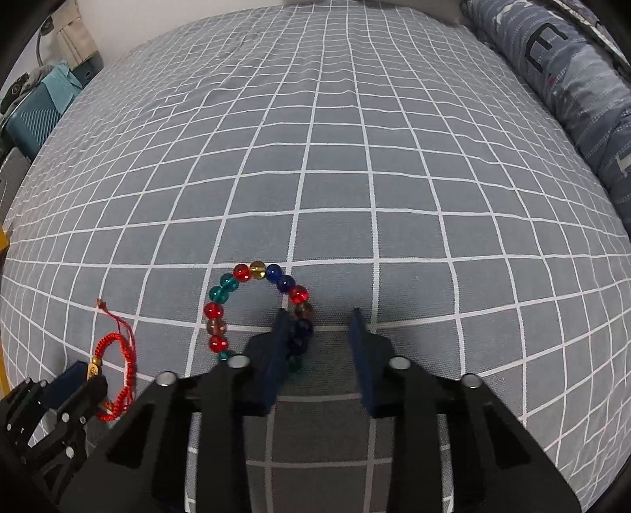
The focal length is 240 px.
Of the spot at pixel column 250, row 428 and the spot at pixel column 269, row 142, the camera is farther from the spot at pixel column 269, row 142.
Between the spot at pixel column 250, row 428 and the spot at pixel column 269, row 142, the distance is 18.7cm.
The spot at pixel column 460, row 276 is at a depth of 11.5cm.
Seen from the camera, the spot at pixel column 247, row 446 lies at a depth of 8.0cm.
